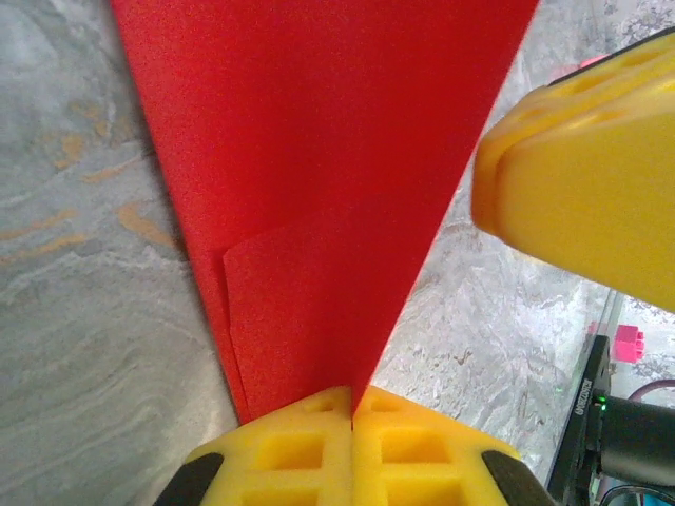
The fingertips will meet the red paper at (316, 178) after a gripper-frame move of 0.01 meters left, 0.05 meters up and 0.01 meters forward.
